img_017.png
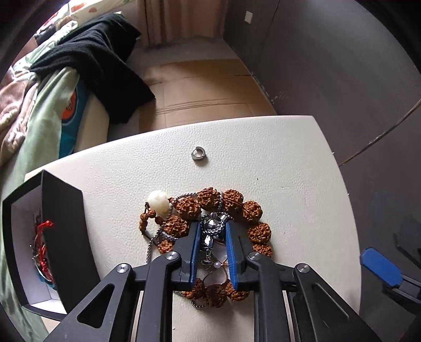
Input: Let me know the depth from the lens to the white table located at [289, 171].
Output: 14.8 cm.
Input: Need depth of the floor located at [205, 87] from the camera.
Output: 77.1 cm.
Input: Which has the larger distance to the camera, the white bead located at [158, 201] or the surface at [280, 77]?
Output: The surface at [280, 77].
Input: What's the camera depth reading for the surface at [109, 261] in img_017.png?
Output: 11.0 cm.
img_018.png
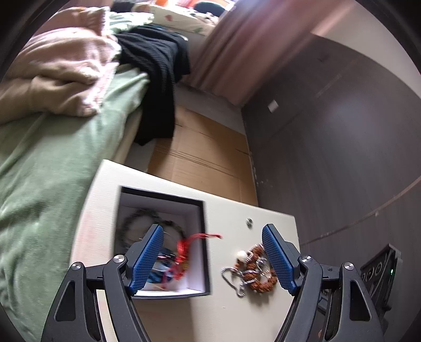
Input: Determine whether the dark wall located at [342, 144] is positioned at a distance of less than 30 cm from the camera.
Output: No.
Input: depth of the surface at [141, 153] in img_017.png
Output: 14.3 cm.
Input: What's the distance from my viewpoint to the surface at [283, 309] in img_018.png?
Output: 22.9 cm.
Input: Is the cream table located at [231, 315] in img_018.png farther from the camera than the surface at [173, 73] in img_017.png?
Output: No.
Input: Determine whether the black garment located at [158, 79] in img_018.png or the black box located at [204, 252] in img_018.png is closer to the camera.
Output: The black box.
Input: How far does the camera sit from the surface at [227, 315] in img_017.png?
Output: 10.4 cm.
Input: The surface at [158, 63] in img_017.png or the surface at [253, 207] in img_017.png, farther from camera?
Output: The surface at [158, 63] in img_017.png.
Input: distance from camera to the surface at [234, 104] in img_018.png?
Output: 145.2 cm.
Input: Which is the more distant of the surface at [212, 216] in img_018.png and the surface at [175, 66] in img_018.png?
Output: The surface at [175, 66] in img_018.png.
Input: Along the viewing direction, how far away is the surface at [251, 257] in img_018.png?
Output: 24.2 cm.
